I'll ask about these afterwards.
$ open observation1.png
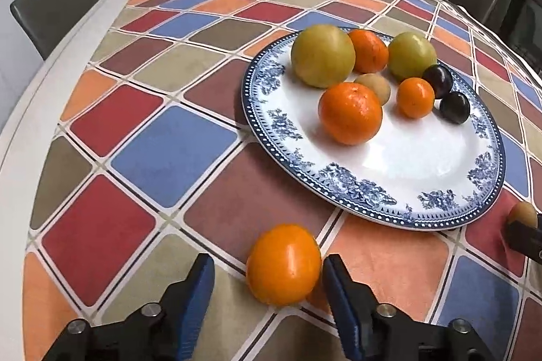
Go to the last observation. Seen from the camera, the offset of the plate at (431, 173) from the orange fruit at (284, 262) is 4.0 in to the right, 1.6 in up and 1.9 in forward.
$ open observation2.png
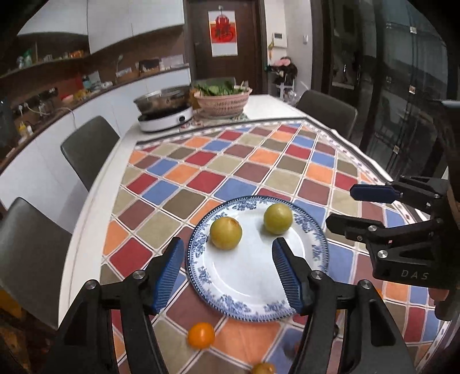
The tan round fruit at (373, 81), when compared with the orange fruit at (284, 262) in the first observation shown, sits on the right.
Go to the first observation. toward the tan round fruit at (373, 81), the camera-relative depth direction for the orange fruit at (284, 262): farther
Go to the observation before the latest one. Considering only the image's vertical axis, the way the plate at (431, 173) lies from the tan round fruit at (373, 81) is down.
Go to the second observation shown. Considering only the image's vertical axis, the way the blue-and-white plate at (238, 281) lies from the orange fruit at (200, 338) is up.
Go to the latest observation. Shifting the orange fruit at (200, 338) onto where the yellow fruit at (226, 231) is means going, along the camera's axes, 1.1 in to the right, 4.4 in up and 3.6 in forward.
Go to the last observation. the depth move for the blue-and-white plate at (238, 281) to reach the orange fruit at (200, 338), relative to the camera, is closer
